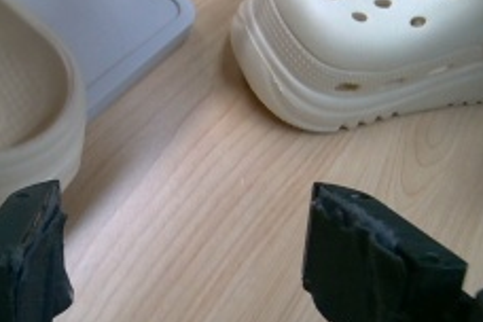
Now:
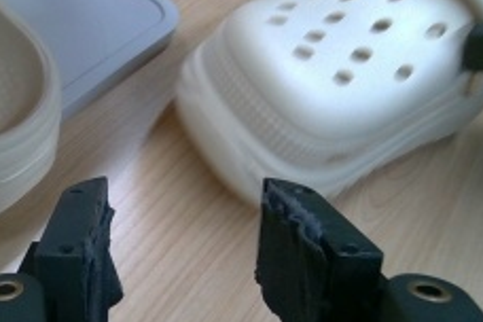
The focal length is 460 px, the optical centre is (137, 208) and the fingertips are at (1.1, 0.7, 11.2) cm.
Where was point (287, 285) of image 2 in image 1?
[348, 294]
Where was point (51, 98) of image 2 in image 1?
[76, 99]
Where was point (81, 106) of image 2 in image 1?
[105, 106]
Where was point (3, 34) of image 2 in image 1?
[23, 38]
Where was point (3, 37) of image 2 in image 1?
[23, 40]
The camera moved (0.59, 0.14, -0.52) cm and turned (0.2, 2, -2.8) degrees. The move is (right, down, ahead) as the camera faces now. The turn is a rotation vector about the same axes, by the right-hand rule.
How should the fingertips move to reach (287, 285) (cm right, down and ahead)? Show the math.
Same point in image 1: (348, 294)
Lens distortion: small
Corrected for the turn = (348, 294) rotated by (-0.2, -2, 2.8) degrees = (325, 304)
Shift in x = 325 - 287 = 38 px
Pixels from centre = 325 - 137 = 188 px
Depth = (focal length * move right - pixels from centre * move ahead) / shift = (460 * 0.59 - 188 * (-0.52)) / 38 = (271.4 - (-97.76)) / 38 = 369.16 / 38 = 9.7 cm
Right of the camera = (x - centre x) * depth / focal length = (287 - 137) * 9.7 / 460 = 3.2 cm
Down from the camera = (y - centre y) * depth / focal length = (285 - 208) * 9.7 / 460 = 1.6 cm
From the fingertips = (right, down, depth) - fingertips = (3.2, 1.6, 9.7) - (1.1, 0.7, 11.2) = (2.1, 0.9, -1.5) cm
If I closed now, would that point be between the fingertips? maybe
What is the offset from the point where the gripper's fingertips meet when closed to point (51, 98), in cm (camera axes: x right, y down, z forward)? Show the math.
Same point in image 1: (76, 99)
Lens distortion: small
Corrected for the turn = (76, 99) rotated by (-0.2, -2, 2.8) degrees = (65, 97)
Shift in x = 65 - 51 = 14 px
Pixels from centre = 65 - 137 = -72 px
Depth = (focal length * move right - pixels from centre * move ahead) / shift = (460 * 0.59 - (-72) * (-0.52)) / 14 = (271.4 - 37.44) / 14 = 233.96 / 14 = 16.7 cm
Right of the camera = (x - centre x) * depth / focal length = (51 - 137) * 16.7 / 460 = -3.1 cm
Down from the camera = (y - centre y) * depth / focal length = (98 - 208) * 16.7 / 460 = -4.0 cm
From the fingertips = (right, down, depth) - fingertips = (-3.1, -4.0, 16.7) - (1.1, 0.7, 11.2) = (-4.2, -4.7, 5.5) cm
If I closed now, would that point be between the fingertips? no
